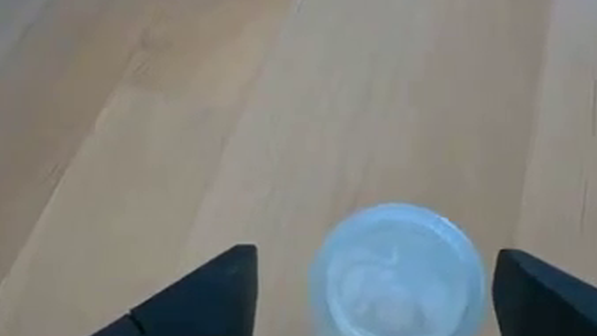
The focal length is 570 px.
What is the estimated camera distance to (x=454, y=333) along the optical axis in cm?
9.5

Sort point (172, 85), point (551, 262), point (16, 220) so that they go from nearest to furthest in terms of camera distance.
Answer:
1. point (551, 262)
2. point (16, 220)
3. point (172, 85)

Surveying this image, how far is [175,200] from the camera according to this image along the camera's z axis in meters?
0.179

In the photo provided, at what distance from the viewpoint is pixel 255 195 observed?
0.177 meters

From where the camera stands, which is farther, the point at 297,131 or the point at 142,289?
the point at 297,131

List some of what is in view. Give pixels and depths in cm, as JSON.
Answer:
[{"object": "white-capped bottle", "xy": [394, 306], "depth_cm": 9.7}]

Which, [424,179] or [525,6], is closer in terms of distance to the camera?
[424,179]

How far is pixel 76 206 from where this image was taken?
18.2 cm

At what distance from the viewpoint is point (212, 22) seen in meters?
0.215

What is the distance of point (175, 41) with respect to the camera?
21.2 cm

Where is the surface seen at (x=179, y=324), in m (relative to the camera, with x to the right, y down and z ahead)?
(-0.015, 0.020, 0.073)

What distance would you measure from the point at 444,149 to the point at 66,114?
128 millimetres

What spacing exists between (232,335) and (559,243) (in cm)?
11.1

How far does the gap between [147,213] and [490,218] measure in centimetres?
10.3

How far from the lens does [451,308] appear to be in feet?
0.315

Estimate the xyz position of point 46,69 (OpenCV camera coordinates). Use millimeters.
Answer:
(-91, -36, 212)

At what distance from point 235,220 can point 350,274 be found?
0.080 metres

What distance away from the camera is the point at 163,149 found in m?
0.189
